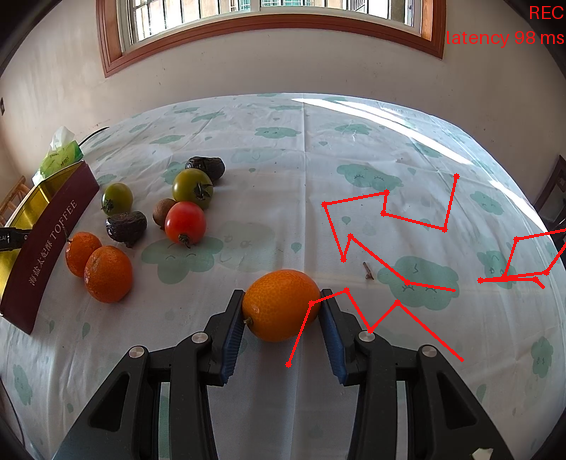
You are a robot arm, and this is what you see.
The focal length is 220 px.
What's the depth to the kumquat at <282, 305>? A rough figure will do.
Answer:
About 10 centimeters
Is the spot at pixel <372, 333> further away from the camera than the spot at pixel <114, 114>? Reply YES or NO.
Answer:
NO
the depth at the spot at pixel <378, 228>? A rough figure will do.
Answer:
About 16 centimeters
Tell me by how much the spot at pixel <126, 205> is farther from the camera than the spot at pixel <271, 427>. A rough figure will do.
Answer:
About 9 centimeters
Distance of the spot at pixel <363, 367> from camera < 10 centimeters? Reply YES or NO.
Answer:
YES
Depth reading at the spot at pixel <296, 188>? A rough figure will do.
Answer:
About 19 centimeters
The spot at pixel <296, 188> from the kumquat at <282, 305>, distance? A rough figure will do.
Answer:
About 13 centimeters
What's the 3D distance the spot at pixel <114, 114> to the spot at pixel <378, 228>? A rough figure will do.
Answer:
About 129 centimeters
